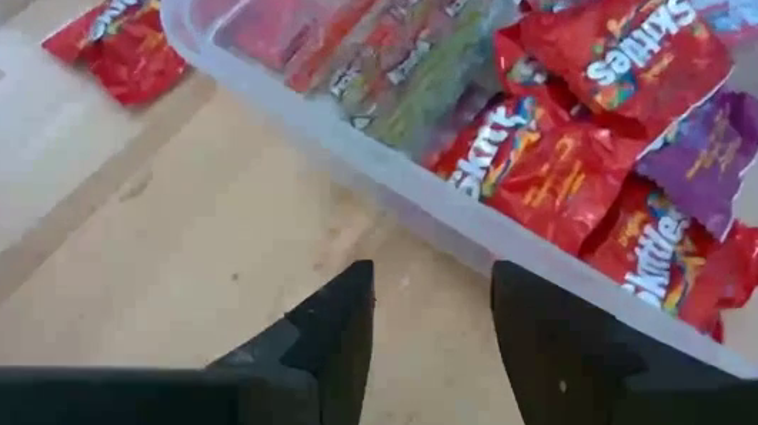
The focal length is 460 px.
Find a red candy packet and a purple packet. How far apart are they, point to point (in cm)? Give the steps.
Red candy packet: pixel (637, 54), depth ≈ 17.5 cm
Purple packet: pixel (700, 159), depth ≈ 18.4 cm
Gap in the image plane ≈ 4.9 cm
Depth gap = 18.4 − 17.5 = 0.9 cm
Total distance = √(gap in the image plane² + depth gap²) = √(4.9² + 0.9²) = 5.0 cm
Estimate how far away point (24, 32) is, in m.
0.226
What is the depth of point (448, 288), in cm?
18.0
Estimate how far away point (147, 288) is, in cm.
17.5
